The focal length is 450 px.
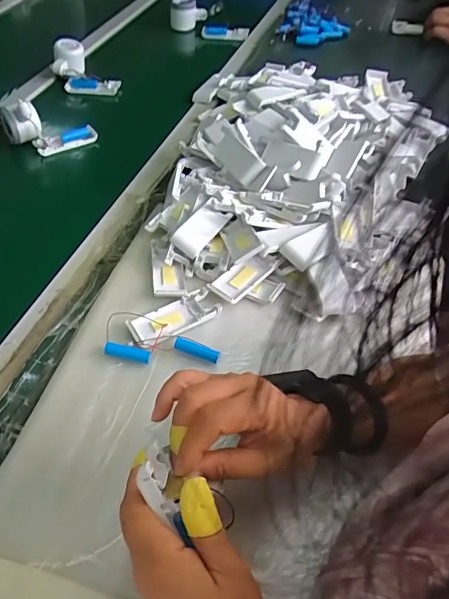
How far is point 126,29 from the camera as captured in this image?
51.65 inches

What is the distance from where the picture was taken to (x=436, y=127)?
848 millimetres

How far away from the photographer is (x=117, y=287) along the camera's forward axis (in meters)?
0.534

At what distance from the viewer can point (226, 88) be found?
0.877 meters

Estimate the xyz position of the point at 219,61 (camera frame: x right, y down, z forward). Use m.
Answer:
(-0.023, -0.595, 1.234)

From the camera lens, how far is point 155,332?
497 millimetres

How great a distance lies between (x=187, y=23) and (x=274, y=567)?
1.147 m

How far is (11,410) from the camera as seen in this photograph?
420 millimetres

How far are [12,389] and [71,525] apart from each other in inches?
6.31

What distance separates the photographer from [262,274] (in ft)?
1.810

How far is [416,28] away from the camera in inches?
46.32

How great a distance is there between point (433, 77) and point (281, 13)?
1.327 feet

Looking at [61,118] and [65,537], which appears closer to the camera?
[65,537]

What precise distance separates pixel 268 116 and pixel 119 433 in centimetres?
55.5

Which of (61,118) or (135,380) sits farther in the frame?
(61,118)

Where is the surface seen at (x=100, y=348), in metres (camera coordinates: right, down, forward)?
(-0.138, 0.056, 0.481)

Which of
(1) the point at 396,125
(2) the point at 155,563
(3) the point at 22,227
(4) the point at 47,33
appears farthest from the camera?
(4) the point at 47,33

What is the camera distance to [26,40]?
137.5cm

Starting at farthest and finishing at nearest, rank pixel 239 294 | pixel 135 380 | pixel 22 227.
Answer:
pixel 22 227 > pixel 239 294 > pixel 135 380

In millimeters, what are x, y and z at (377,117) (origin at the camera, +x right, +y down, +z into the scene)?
(243, -291, 820)

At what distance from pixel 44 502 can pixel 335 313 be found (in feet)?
1.176

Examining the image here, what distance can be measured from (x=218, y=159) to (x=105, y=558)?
534 mm

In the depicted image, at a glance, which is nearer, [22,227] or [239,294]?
[239,294]
